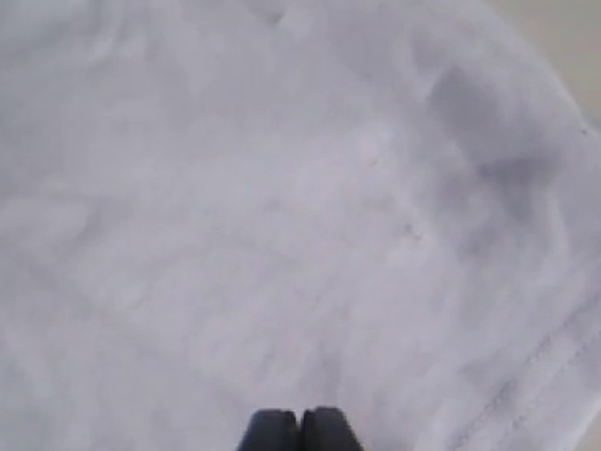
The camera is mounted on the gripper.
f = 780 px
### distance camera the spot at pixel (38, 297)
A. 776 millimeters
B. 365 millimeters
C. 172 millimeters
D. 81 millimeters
C. 172 millimeters

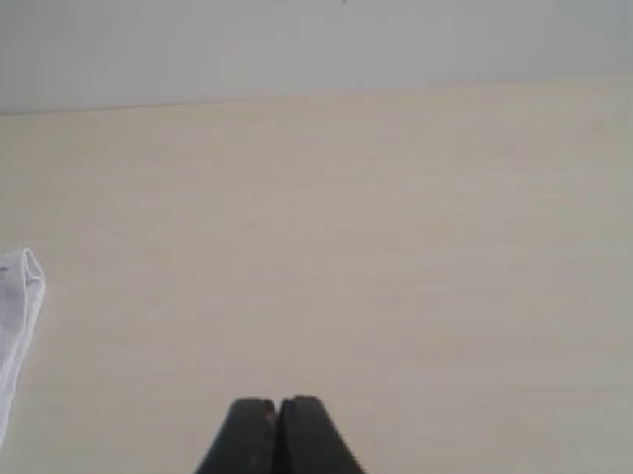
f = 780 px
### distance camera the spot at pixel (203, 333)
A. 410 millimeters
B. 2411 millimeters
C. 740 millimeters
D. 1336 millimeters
A. 410 millimeters

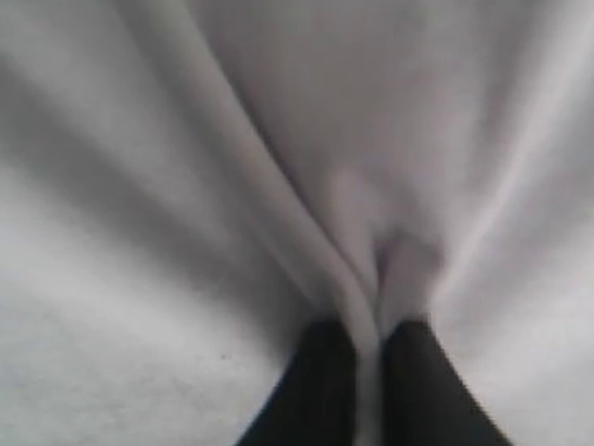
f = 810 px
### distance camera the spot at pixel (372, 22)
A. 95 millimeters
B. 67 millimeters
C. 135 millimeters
A. 95 millimeters

